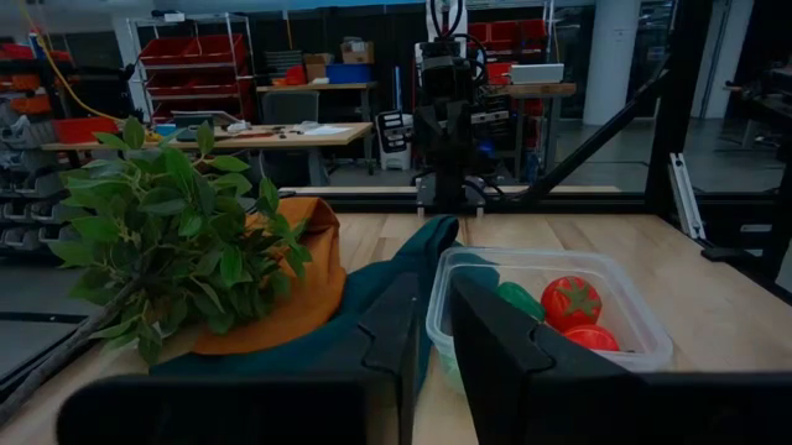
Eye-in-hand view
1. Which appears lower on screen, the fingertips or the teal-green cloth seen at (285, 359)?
the teal-green cloth seen at (285, 359)
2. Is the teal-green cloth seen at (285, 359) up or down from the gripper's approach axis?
down
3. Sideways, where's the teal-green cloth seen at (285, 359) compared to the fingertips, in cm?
left by 11.0
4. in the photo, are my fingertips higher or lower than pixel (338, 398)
higher
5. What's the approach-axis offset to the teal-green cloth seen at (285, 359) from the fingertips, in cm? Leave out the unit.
19.2
